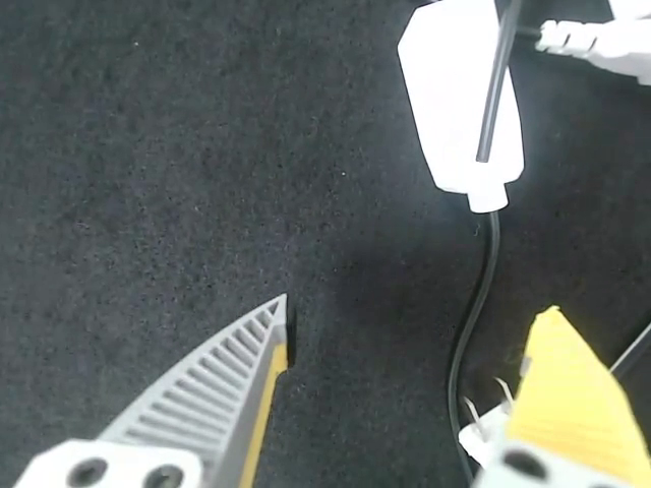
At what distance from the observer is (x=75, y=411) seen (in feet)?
0.520

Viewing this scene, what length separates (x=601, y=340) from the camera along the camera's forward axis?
5.96 inches

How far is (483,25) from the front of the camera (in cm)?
11.5

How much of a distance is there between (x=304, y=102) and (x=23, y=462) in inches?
6.17

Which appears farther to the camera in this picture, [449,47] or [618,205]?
[618,205]

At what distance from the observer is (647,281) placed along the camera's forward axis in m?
0.149

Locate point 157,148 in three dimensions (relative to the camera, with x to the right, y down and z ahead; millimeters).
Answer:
(-50, -29, 148)

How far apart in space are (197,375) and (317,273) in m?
0.064

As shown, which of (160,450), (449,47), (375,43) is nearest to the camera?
(160,450)

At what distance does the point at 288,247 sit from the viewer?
0.493 ft

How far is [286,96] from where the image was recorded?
0.145m

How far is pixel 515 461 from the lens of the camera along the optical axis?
7.3 cm

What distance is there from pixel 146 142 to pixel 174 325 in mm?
60

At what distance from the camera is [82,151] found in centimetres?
14.9

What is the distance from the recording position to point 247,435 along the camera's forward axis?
90 mm

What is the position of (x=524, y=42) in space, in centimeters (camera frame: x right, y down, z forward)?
(6.4, -6.0, 14.2)

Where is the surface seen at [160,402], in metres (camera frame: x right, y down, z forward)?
(-0.029, 0.031, 0.087)

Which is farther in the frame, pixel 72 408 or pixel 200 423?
pixel 72 408

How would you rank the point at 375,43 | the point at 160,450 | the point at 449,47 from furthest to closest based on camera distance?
the point at 375,43
the point at 449,47
the point at 160,450

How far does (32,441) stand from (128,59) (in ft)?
0.437

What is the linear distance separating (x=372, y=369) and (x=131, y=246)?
8.9 cm

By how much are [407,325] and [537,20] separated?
103 mm

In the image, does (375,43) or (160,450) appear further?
(375,43)
